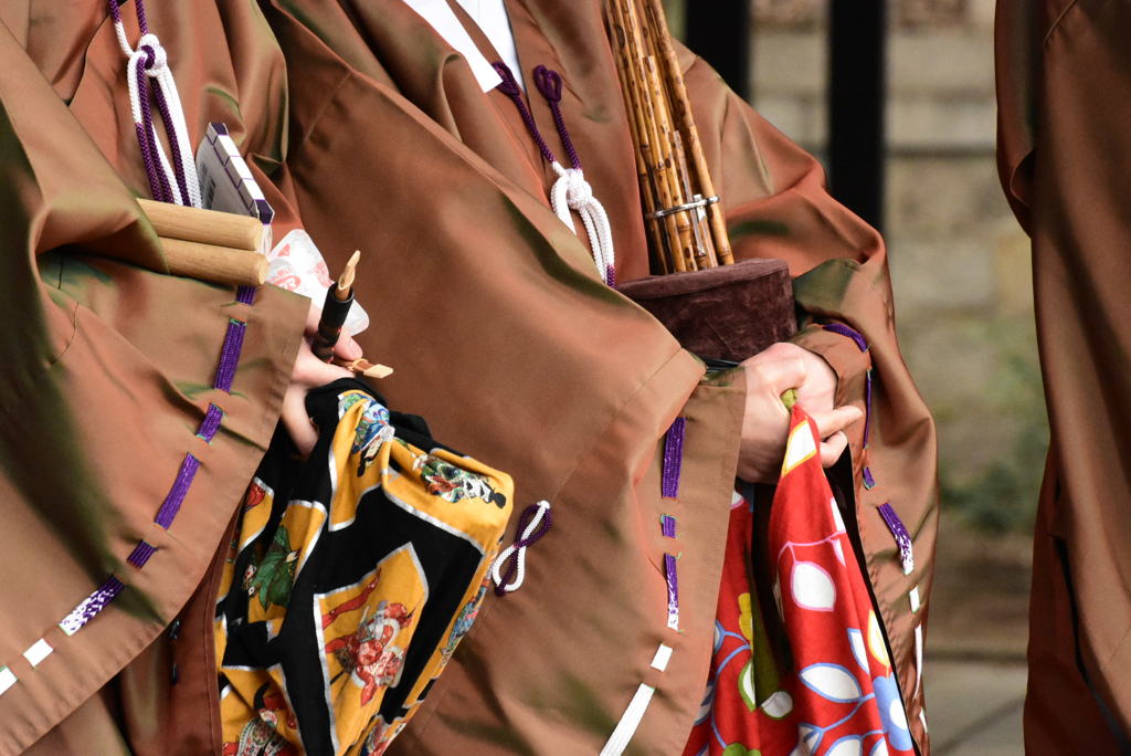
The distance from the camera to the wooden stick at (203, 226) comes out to 1.56 m.
